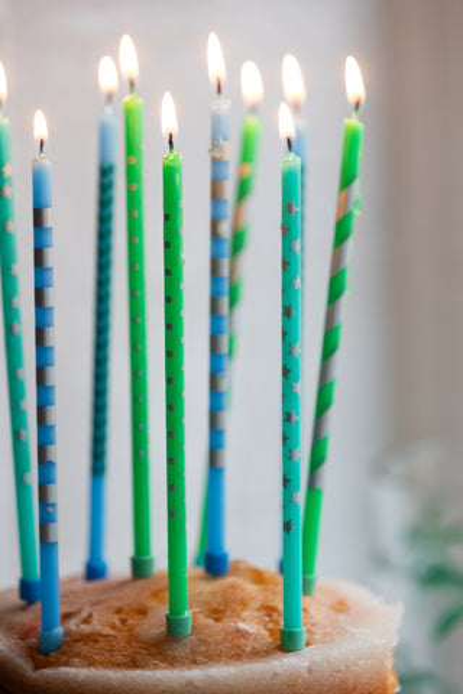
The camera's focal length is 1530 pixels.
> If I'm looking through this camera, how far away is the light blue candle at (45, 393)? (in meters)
That's 0.428 meters.
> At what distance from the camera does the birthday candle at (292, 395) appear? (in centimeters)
Somewhere near 42.9 centimeters.
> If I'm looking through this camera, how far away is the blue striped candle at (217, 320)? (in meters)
I'd estimate 0.466 meters.
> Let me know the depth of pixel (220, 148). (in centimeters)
The camera is 45.3 centimeters from pixel (220, 148).
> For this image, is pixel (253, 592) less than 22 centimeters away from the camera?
No
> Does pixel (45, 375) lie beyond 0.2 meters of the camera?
Yes
